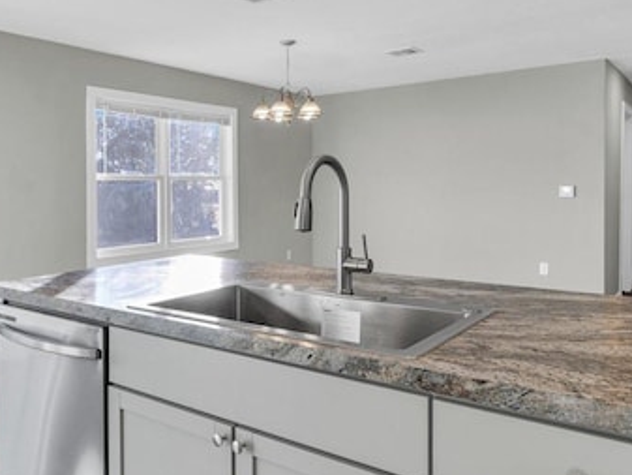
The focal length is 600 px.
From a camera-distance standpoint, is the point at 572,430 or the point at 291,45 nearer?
the point at 572,430

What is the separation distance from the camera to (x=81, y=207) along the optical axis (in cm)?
470

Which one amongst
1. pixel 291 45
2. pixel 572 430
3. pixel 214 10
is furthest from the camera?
pixel 291 45

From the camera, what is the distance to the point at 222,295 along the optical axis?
6.79ft

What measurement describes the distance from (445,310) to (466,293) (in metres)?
0.27

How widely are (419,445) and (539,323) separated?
568mm

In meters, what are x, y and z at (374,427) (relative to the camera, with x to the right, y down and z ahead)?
(0.11, 0.38, 1.31)

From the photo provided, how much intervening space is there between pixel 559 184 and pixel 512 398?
5.45 meters

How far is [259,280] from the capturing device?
217 centimetres

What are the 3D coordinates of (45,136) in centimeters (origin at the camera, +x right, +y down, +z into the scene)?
(-210, -78, 438)

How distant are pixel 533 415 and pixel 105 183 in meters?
4.55

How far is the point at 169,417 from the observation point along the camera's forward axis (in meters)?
1.61

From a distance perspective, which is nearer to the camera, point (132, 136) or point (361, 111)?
point (132, 136)

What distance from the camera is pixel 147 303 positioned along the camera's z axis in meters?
1.76

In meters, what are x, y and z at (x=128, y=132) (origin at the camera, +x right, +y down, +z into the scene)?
(-1.72, -0.96, 5.25)

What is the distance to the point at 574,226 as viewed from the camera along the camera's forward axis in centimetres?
613

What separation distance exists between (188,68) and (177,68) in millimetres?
110

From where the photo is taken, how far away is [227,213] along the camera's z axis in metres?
6.49

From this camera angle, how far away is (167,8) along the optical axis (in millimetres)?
3614

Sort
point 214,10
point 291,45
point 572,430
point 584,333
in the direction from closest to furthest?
1. point 572,430
2. point 584,333
3. point 214,10
4. point 291,45

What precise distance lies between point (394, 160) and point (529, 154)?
1.44m

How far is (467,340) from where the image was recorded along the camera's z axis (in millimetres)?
1464

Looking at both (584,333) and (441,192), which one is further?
(441,192)
